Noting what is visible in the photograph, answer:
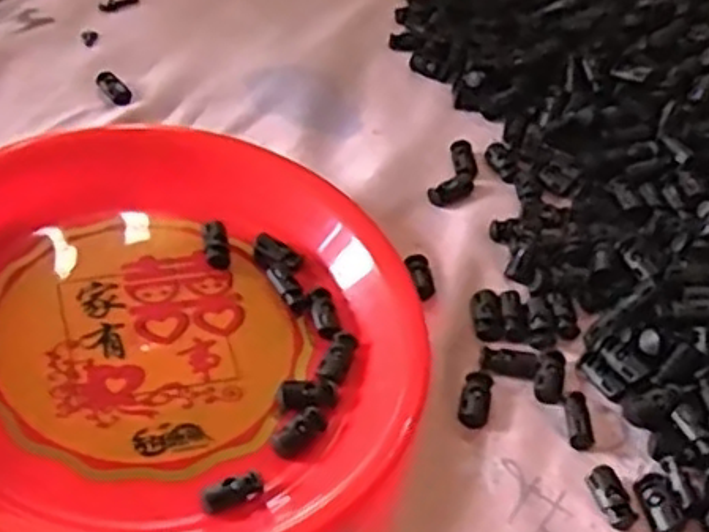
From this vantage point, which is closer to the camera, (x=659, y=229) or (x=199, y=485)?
(x=199, y=485)

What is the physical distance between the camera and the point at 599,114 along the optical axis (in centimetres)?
56.1

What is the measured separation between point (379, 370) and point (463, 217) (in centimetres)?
12.5

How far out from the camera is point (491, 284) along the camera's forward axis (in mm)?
483

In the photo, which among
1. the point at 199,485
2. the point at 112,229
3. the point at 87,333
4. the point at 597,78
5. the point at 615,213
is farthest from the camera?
the point at 597,78

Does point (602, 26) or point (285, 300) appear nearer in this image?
point (285, 300)

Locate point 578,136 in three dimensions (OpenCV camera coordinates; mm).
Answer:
(135, -78, 560)

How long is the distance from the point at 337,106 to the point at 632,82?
17.9 centimetres

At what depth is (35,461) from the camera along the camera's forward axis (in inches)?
14.89

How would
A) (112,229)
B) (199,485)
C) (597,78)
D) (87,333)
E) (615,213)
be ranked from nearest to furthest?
(199,485) < (87,333) < (112,229) < (615,213) < (597,78)

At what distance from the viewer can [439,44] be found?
61.4cm

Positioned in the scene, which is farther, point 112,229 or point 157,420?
point 112,229

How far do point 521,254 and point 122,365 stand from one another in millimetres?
216

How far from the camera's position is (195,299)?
0.45m

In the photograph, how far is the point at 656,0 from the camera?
595 mm

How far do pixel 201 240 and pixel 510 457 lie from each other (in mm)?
190

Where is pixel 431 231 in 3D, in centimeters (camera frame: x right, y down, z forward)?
(4.3, -1.9, 50.8)

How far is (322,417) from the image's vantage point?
1.368ft

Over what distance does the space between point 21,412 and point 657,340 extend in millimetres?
297

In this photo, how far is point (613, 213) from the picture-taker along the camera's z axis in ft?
1.69

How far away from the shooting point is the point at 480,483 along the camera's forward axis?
1.333 feet

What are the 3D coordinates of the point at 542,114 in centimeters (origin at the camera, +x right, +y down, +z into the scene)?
(11.6, -9.3, 57.3)

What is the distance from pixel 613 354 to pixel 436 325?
3.36 inches
